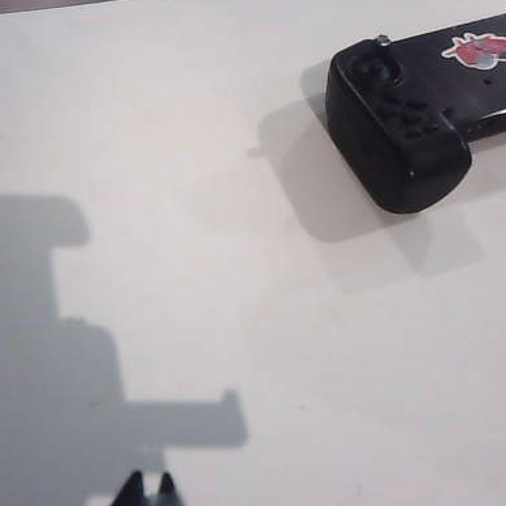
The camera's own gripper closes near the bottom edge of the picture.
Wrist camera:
After a 200mm push forward along its pointing axis, is the end effector still shy of the red-and-white cartoon sticker at pixel (476, 51)?
(1) Yes (2) No

1

How should I move, left or right, to get my gripper in line with the red-and-white cartoon sticker at pixel (476, 51)?
(1) left (2) right

2

